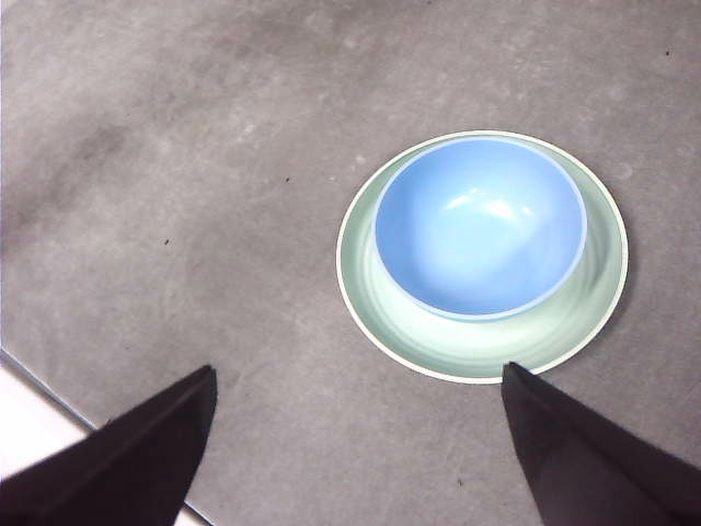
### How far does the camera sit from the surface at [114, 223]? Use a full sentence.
The picture puts the surface at [114, 223] at a depth of 47.2 cm.

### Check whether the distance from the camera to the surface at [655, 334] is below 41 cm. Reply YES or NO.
YES

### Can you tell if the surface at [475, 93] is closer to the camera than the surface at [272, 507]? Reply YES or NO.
NO

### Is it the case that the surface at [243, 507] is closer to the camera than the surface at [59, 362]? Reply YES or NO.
YES

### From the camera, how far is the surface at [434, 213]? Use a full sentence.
The picture puts the surface at [434, 213] at a depth of 39.2 cm.

